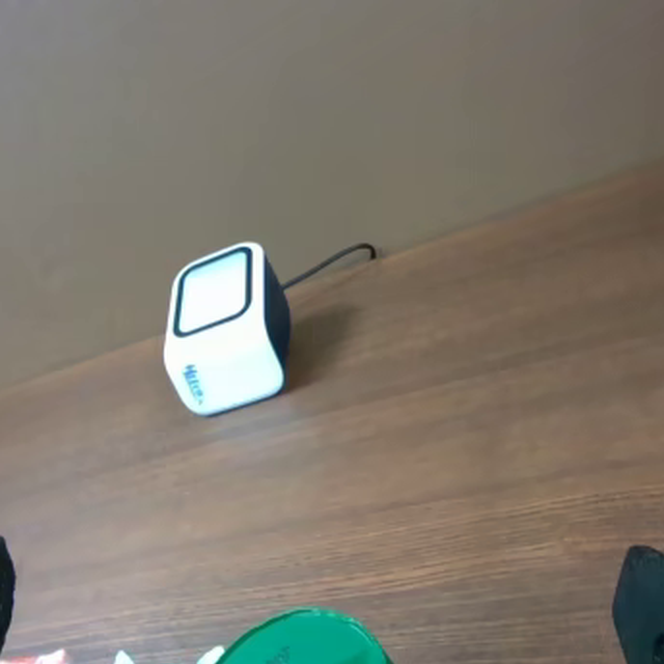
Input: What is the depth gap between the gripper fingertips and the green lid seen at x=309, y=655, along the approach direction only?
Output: Approx. 6.0 centimetres
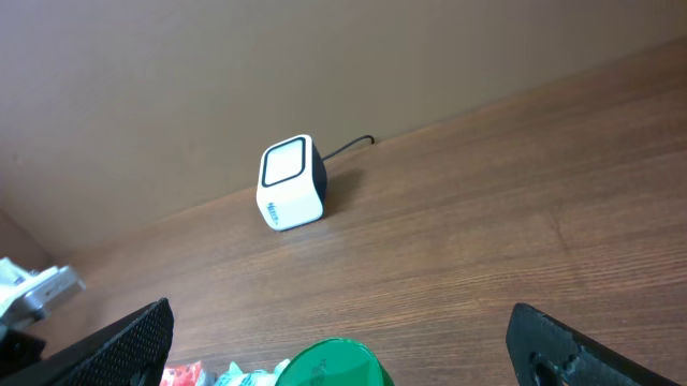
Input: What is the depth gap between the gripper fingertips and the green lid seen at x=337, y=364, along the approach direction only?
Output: Approx. 6.0 centimetres
